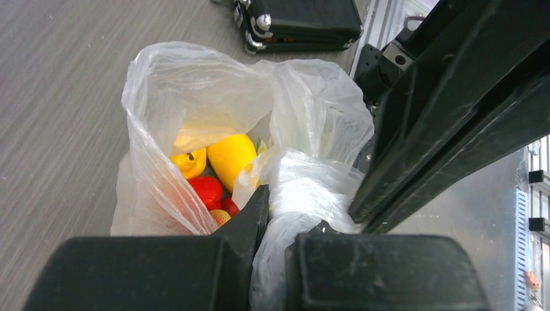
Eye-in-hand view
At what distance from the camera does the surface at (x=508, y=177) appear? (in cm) 62.4 centimeters
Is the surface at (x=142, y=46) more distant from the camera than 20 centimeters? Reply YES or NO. YES
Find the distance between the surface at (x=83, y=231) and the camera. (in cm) 32.7 centimeters
